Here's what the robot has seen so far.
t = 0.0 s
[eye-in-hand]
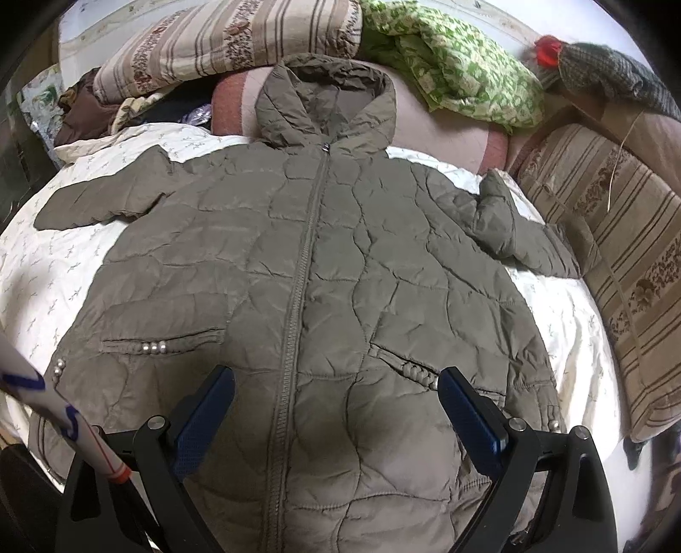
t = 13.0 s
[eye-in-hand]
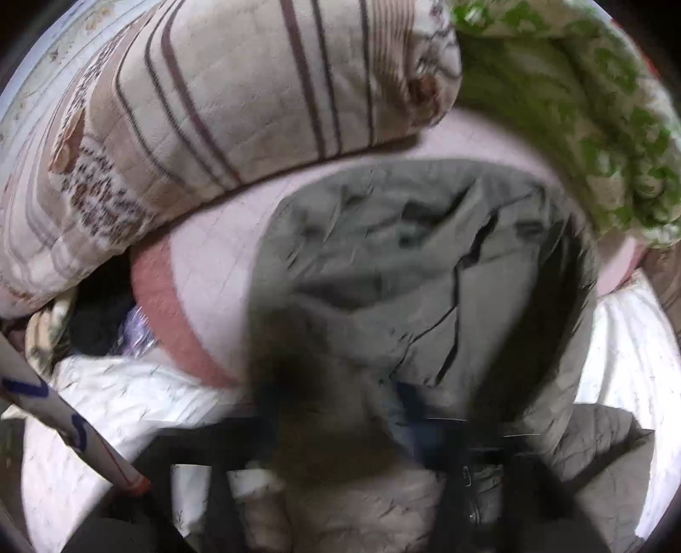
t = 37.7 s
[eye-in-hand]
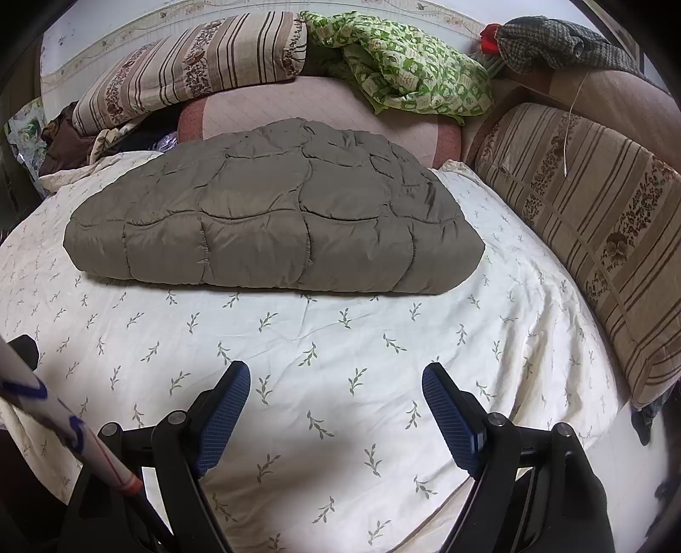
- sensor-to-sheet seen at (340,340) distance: 24.4 cm
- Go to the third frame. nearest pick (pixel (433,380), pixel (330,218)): Pixel (433,380)
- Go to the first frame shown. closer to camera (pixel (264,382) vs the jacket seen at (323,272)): Pixel (264,382)
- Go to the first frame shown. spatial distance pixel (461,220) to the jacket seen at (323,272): 22.7 cm
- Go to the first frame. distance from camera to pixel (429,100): 46.0 cm
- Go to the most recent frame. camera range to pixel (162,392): 17.9 cm
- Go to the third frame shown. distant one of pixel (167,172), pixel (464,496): Pixel (167,172)
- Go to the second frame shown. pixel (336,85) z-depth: 11.3 cm
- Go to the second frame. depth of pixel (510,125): 19.8 cm
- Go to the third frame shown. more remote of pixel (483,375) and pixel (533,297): Pixel (533,297)
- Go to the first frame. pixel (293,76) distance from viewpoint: 36.9 cm
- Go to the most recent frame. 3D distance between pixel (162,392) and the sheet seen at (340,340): 17.3 cm
